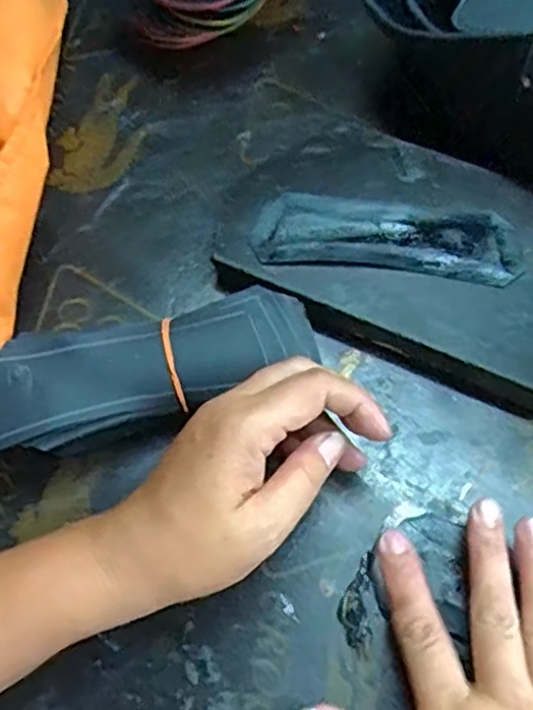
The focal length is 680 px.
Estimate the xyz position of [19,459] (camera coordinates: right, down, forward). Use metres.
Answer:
(-0.128, 0.054, 0.351)

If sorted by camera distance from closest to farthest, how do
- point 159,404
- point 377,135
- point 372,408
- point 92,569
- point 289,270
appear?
point 92,569, point 372,408, point 159,404, point 289,270, point 377,135

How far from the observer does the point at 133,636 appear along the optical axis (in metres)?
0.320

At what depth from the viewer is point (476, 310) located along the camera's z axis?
1.213ft

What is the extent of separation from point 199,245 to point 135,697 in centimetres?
24.8

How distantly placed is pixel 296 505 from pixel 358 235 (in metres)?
0.168

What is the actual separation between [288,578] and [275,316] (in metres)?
0.130

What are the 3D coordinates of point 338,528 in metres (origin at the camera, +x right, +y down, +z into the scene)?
(0.035, 0.085, 0.339)

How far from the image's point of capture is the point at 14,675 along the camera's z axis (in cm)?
28.9

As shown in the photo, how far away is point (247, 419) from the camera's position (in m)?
0.286

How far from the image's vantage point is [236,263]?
384mm

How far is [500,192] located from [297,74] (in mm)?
175

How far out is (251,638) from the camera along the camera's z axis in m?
0.317

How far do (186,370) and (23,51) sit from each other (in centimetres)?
19.7

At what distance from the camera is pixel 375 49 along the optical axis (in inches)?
19.94

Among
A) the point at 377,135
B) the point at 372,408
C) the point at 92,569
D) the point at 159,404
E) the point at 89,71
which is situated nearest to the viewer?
the point at 92,569

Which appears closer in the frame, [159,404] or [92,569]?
[92,569]

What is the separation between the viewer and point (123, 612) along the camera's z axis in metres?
0.288

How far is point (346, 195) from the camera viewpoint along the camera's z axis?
1.331ft

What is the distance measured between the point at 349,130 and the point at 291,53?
0.340ft

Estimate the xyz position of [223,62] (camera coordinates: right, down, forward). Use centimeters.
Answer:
(-3.2, -21.3, 48.8)

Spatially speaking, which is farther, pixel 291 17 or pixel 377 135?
pixel 291 17
